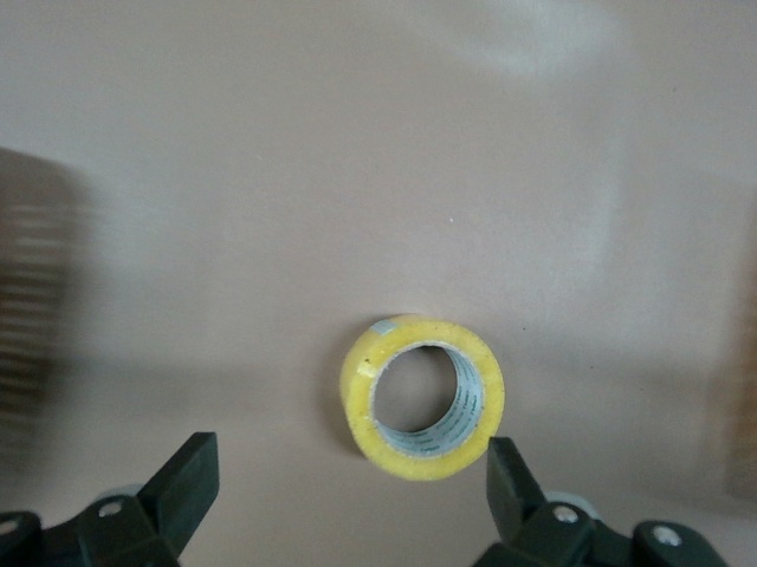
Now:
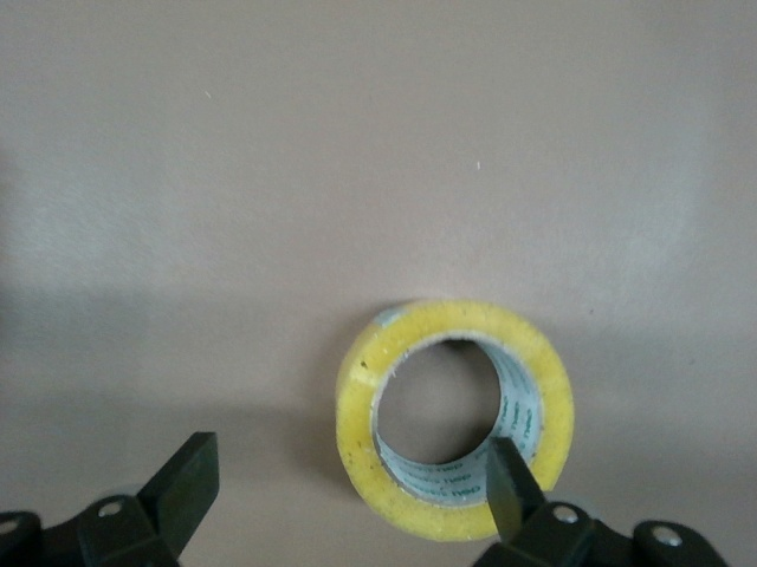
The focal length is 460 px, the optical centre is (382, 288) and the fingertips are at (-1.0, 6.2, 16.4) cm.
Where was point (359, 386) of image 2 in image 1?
[363, 375]
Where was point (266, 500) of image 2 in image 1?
[288, 451]
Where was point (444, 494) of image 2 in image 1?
[414, 450]
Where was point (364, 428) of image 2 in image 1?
[365, 403]
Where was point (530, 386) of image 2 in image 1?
[477, 380]
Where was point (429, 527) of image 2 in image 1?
[404, 470]
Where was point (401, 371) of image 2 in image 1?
[391, 365]
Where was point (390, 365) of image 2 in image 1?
[385, 362]
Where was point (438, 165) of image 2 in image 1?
[421, 218]
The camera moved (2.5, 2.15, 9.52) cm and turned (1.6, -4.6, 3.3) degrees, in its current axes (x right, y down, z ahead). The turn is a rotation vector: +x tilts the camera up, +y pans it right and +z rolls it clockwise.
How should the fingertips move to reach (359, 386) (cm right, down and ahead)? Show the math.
In image 1: (363, 375)
Lens distortion: small
Without the rotation = (363, 375) rotated by (-1.6, 4.6, -3.3) degrees = (405, 388)
Shift in x = 405 - 359 = 46 px
Pixels from centre = 405 - 382 = 23 px
Depth = (focal length * move right - pixels from centre * move ahead) / shift = (460 * 2.5 - 23 * 9.52) / 46 = (1150 - 218.96) / 46 = 931.04 / 46 = 20.2 cm
Right of the camera = (x - centre x) * depth / focal length = (359 - 382) * 20.2 / 460 = -1.0 cm
Down from the camera = (y - centre y) * depth / focal length = (386 - 288) * 20.2 / 460 = 4.3 cm
Offset = (right, down, depth) - fingertips = (-1.0, 4.3, 20.2) - (-1.0, 6.2, 16.4) = (0.0, -1.9, 3.8) cm
Between the fingers? no
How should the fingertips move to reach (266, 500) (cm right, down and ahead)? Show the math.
In image 1: (288, 451)
Lens distortion: small
Without the rotation = (288, 451) rotated by (-1.6, 4.6, -3.3) degrees = (335, 468)
Shift in x = 335 - 266 = 69 px
Pixels from centre = 335 - 382 = -47 px
Depth = (focal length * move right - pixels from centre * move ahead) / shift = (460 * 2.5 - (-47) * 9.52) / 69 = (1150 - (-447.44)) / 69 = 1597.44 / 69 = 23.2 cm
Right of the camera = (x - centre x) * depth / focal length = (266 - 382) * 23.2 / 460 = -5.9 cm
Down from the camera = (y - centre y) * depth / focal length = (500 - 288) * 23.2 / 460 = 10.7 cm
Offset = (right, down, depth) - fingertips = (-5.9, 10.7, 23.2) - (-1.0, 6.2, 16.4) = (-4.9, 4.5, 6.8) cm
Between the fingers? no
